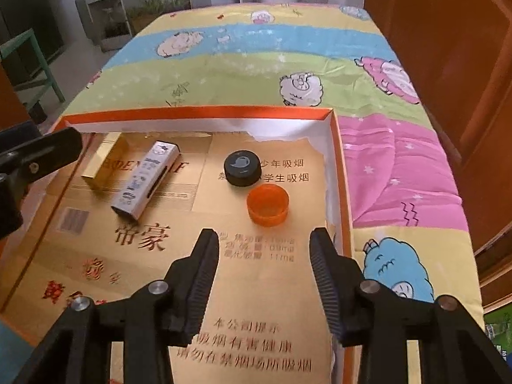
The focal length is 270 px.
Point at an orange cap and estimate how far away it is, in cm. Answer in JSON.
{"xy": [267, 205], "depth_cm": 18.8}
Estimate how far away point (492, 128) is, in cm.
39.3
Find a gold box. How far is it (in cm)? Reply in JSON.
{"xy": [105, 161], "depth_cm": 21.7}
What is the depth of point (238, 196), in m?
0.206
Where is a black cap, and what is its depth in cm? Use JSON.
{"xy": [241, 166], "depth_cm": 21.0}
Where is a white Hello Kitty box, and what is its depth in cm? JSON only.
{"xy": [146, 179], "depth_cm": 20.5}
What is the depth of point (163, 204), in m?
0.203
